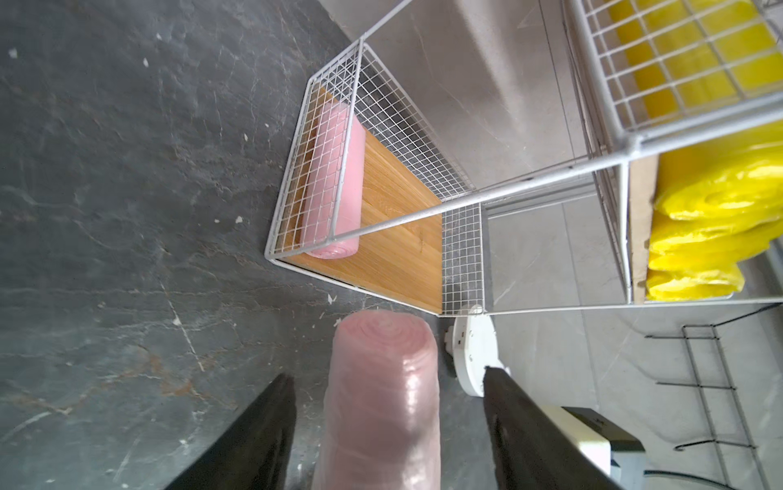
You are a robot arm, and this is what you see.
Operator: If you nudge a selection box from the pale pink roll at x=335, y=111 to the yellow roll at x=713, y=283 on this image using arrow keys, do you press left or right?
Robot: right
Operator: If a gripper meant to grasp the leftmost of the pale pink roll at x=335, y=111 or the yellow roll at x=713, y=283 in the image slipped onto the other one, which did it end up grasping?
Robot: the yellow roll
